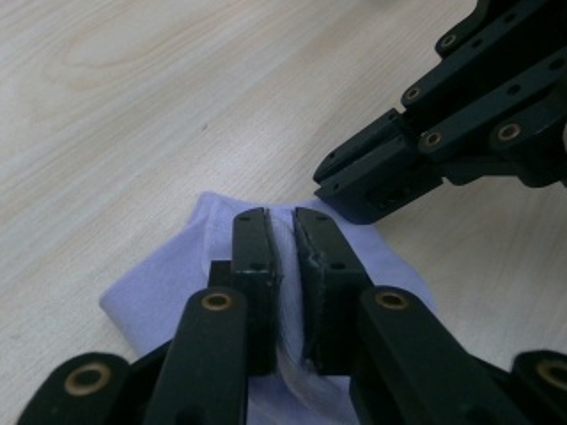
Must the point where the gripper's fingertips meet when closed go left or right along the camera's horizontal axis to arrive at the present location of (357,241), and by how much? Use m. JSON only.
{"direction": "right", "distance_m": 0.029}

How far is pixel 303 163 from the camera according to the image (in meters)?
0.177

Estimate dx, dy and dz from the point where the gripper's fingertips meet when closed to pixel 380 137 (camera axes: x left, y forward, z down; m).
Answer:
(-0.035, 0.028, -0.035)

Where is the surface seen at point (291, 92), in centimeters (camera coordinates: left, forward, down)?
(-0.4, 18.9, -5.9)

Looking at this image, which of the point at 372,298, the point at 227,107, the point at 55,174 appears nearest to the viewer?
the point at 372,298

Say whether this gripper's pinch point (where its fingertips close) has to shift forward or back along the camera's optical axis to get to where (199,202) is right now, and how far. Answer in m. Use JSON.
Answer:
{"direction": "forward", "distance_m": 0.045}

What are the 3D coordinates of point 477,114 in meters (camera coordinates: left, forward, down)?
(-0.056, 0.115, -0.028)

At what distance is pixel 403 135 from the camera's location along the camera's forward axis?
13.4 centimetres

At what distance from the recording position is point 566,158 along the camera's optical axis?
0.108m

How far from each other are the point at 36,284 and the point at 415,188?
14.2 centimetres

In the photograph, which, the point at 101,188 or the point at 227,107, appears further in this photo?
the point at 227,107

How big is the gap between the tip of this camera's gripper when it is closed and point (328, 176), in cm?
5.0

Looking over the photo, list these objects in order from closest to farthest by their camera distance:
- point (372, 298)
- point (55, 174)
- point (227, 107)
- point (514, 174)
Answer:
point (372, 298)
point (514, 174)
point (55, 174)
point (227, 107)

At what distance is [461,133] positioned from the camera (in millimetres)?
117

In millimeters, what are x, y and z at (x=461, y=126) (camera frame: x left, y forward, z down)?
(-52, 118, -25)

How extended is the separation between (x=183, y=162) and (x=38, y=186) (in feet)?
0.198

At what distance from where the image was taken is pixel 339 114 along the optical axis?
0.190m

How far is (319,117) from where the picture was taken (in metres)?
0.187

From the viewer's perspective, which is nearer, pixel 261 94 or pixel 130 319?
pixel 130 319

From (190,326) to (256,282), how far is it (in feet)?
0.064

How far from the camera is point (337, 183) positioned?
14.6cm

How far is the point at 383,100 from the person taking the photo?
19.8 cm

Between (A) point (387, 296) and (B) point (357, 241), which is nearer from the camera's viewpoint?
(A) point (387, 296)

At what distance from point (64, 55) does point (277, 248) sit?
0.498 feet

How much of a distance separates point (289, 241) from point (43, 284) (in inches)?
3.94

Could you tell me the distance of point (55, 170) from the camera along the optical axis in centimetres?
15.3

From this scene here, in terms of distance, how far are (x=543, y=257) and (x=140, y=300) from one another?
6.88 inches
